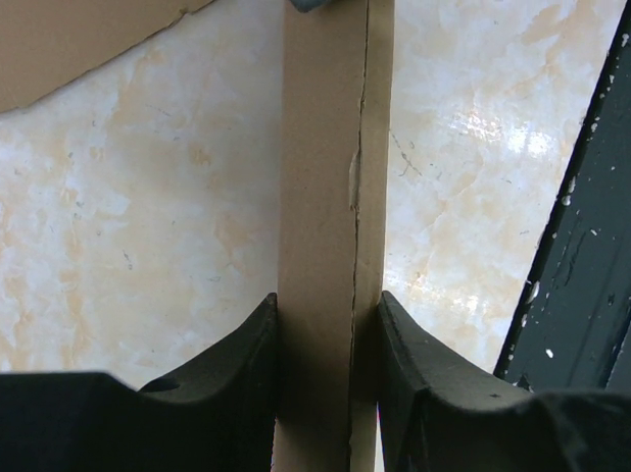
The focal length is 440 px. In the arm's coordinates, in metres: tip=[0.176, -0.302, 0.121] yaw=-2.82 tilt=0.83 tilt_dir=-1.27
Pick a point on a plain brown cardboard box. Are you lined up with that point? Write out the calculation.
Plain brown cardboard box: at (340, 36)
Spot straight below the gripper: (330, 301)
Gap right in the picture: about 0.003 m
Gap up in the picture: about 0.077 m
Picture right, in the arm's axes = (cos(yaw), sin(yaw)) = (cos(-2.82), sin(-2.82)) = (-0.949, -0.316)
Picture up, in the arm's axes = (-sin(yaw), cos(yaw)) = (0.316, -0.949)
Move = gap right * picture right + gap up * picture up = 0.003 * (-0.949, -0.316) + 0.077 * (0.316, -0.949) = (0.021, -0.074) m
Target = tip + move = (0.176, -0.302) + (0.021, -0.074) = (0.197, -0.376) m
Length of the move = sqrt(0.021^2 + (-0.074)^2) = 0.077 m
Lined up (within 0.02 m)? 0.077 >= 0.02, so no
